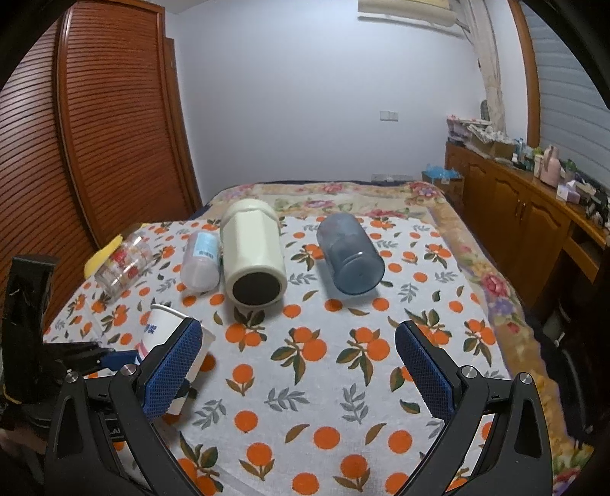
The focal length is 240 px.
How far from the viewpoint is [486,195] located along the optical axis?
122.5 cm

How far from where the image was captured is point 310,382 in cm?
19.0

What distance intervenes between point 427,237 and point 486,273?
0.493 metres

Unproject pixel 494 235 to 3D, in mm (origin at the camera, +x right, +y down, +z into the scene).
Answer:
(1309, -119, 1160)

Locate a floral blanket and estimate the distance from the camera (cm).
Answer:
(473,246), 74.0 cm

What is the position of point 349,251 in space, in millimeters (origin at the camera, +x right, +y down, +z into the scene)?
(57, -3, 259)

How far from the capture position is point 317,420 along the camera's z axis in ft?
0.522

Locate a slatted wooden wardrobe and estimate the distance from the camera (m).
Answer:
[114, 134], 0.691 m

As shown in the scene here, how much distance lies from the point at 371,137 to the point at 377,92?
447mm

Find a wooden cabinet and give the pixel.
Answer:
[526,225]

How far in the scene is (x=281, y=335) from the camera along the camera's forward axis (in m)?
0.238

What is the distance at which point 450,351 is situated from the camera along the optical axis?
0.624 feet

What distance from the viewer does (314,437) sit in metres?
0.146

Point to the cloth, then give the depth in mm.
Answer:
(343, 382), 187 mm

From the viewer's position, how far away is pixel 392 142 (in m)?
1.863

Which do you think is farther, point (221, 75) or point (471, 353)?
point (221, 75)

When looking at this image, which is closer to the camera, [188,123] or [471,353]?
[471,353]

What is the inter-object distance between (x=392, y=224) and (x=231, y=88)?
212.6cm

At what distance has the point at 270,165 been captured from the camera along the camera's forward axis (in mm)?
2141

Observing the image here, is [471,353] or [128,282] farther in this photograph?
[128,282]

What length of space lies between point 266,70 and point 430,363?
2.288 meters
